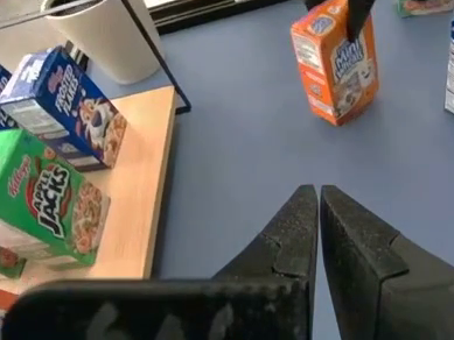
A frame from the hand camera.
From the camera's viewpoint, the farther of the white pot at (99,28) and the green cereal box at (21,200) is the white pot.
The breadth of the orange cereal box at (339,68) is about 3.2 inches.
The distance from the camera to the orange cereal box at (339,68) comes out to 14.6 inches.
